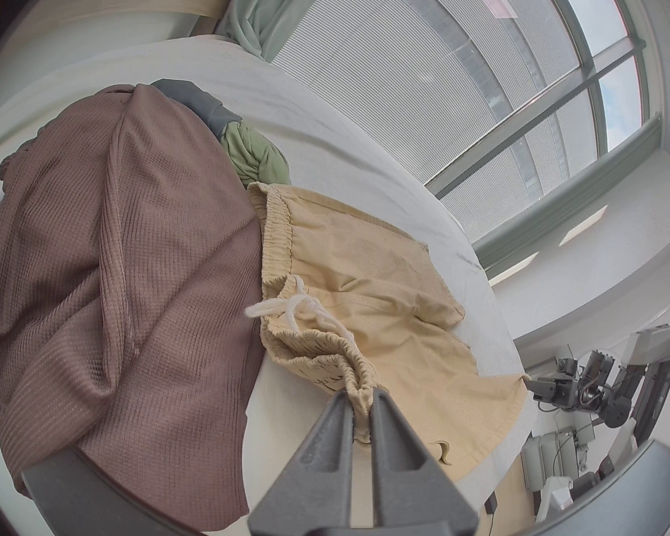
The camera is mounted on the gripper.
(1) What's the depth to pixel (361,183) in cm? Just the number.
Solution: 50.9
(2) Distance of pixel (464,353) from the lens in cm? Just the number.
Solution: 37.1
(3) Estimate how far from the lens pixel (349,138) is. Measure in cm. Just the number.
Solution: 66.8
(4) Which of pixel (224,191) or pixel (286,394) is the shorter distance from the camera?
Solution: pixel (286,394)
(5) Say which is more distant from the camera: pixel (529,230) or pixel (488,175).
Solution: pixel (529,230)
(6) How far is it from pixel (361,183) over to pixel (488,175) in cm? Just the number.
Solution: 134.2
